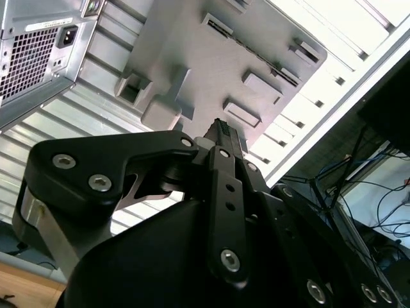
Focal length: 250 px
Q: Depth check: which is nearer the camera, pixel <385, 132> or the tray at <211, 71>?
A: the tray at <211, 71>
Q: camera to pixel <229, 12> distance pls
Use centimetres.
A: 30.2 cm
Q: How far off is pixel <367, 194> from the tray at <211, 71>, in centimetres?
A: 132.7 cm
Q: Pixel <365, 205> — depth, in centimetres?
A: 134.9 cm
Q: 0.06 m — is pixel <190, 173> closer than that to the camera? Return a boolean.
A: false
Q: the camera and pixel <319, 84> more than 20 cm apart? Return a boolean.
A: true
